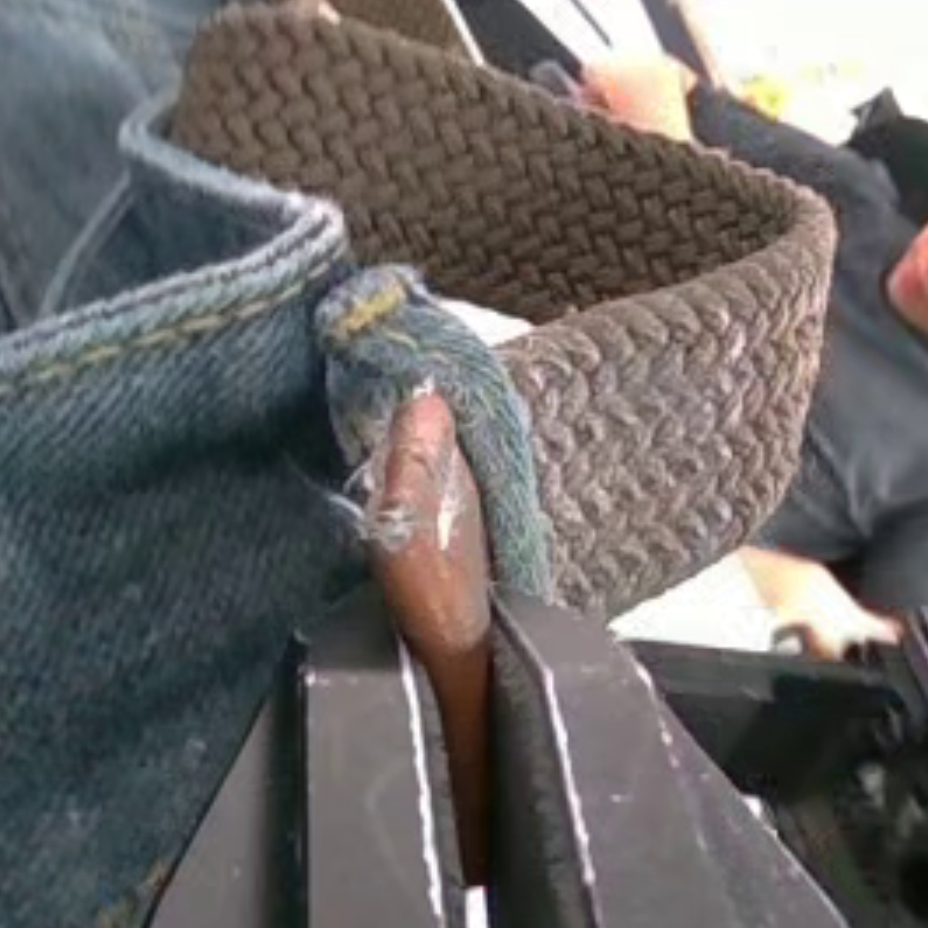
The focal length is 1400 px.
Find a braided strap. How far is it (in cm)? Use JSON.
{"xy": [684, 425], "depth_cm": 14.9}
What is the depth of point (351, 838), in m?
0.07
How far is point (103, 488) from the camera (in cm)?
10.4
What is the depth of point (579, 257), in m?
0.20
